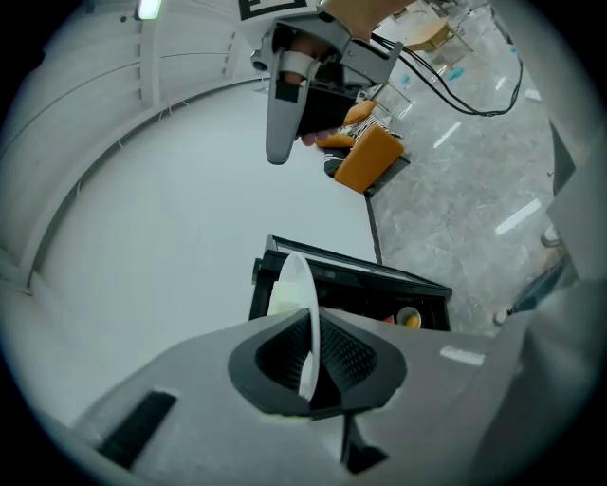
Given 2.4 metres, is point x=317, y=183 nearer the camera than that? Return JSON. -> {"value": true}
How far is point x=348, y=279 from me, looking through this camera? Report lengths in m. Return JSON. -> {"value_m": 0.379}
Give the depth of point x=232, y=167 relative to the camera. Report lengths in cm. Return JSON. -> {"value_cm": 103.4}
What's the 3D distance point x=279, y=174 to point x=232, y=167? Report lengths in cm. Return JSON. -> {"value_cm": 40.4}
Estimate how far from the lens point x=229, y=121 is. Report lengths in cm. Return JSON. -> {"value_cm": 131.9}
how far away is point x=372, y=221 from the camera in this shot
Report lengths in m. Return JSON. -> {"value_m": 1.478}
